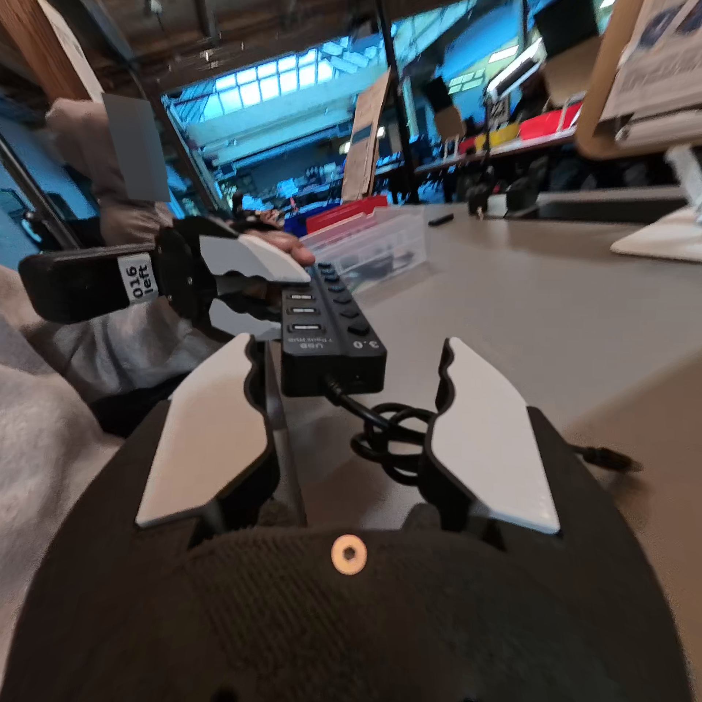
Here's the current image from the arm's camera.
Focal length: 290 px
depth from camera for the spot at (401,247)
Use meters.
about 0.561 meters
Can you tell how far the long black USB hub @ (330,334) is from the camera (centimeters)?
about 13.2 centimeters
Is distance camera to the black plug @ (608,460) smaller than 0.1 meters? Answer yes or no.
no
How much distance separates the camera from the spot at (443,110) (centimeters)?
about 239.6 centimeters
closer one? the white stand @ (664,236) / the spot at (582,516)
the spot at (582,516)
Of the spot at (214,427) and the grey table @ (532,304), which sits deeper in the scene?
the grey table @ (532,304)
